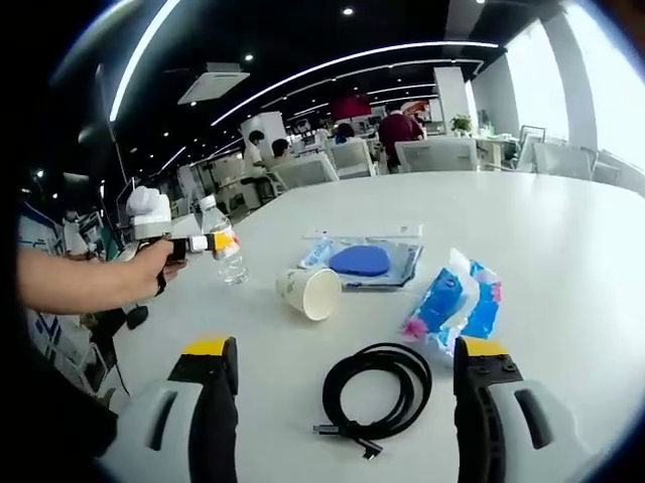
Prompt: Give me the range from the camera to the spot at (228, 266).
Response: 14.0 in.

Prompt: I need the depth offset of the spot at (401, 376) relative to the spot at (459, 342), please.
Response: 3.8 in.

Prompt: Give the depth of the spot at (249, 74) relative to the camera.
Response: 95.2 in.

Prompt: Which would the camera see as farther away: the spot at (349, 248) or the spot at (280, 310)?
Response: The spot at (349, 248).

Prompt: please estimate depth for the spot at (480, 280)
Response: 9.3 in.

